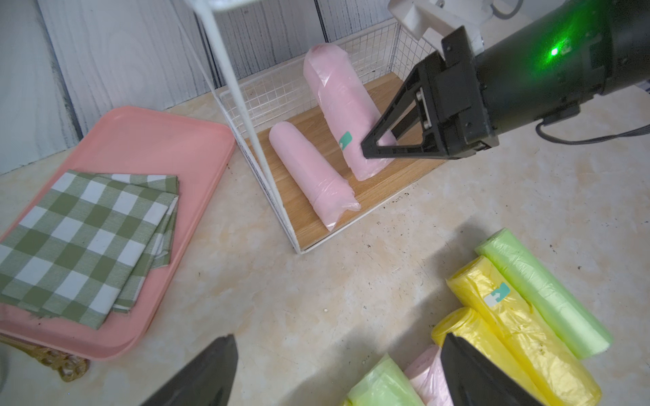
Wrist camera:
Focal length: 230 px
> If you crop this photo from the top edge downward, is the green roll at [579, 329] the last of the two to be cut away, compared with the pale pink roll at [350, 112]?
yes
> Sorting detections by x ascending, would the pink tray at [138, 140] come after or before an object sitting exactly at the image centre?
before
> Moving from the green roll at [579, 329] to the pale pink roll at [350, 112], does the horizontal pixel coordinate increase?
no
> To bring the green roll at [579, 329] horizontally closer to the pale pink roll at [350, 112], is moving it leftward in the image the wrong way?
no
